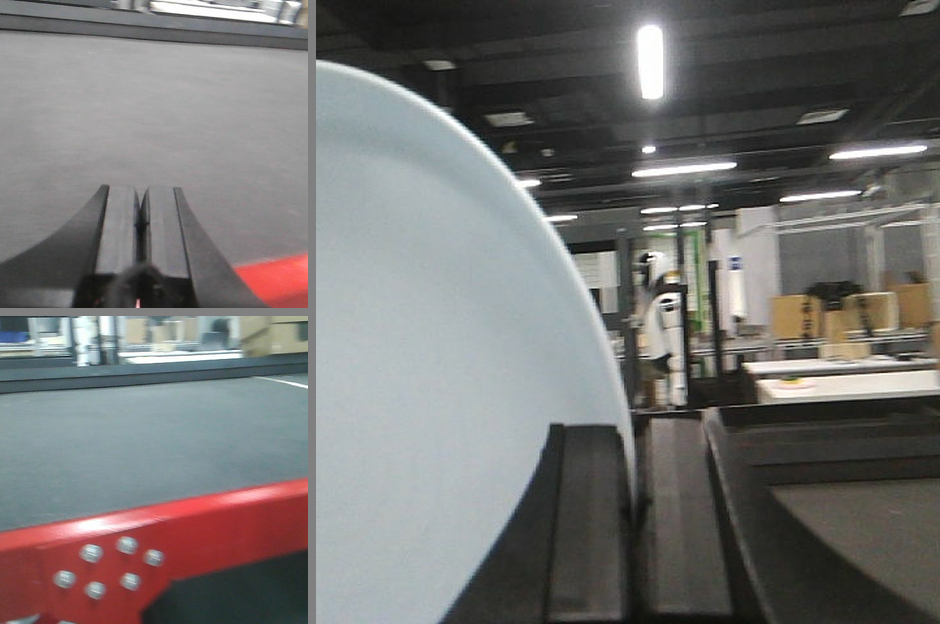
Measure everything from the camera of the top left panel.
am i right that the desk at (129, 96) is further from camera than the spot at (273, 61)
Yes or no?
No
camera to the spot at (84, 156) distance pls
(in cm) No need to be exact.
Around 37 centimetres
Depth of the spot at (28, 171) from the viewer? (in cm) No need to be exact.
Around 33 centimetres
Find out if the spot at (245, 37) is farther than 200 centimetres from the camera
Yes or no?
No
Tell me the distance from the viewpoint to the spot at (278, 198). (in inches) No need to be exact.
Around 14 inches
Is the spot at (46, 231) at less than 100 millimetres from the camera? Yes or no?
No
